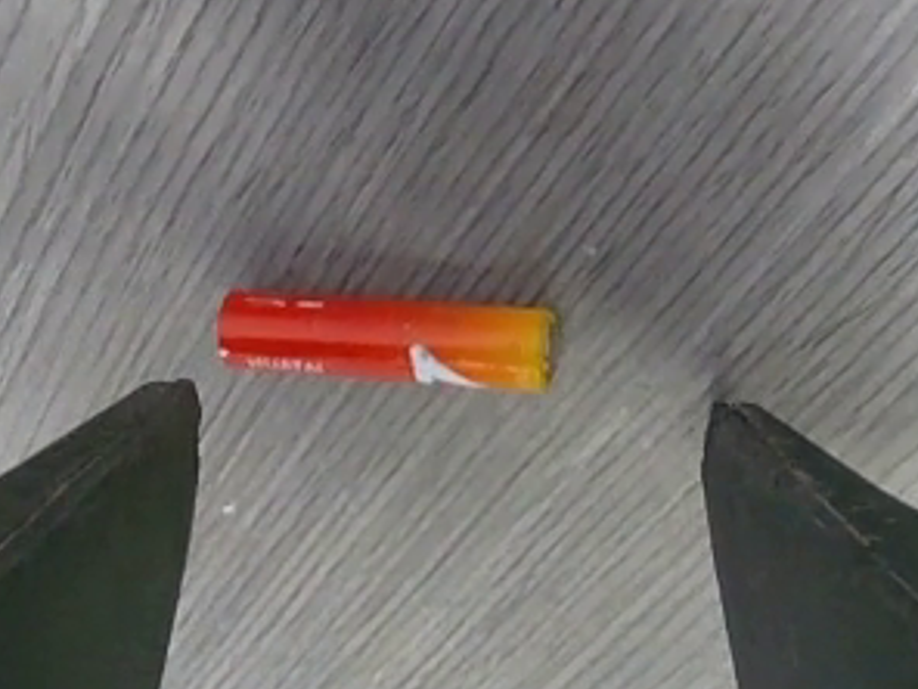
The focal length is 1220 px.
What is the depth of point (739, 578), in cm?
13.3
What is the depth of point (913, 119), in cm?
13.2
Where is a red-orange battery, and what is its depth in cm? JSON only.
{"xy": [268, 330], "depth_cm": 15.6}
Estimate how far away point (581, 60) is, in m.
0.14
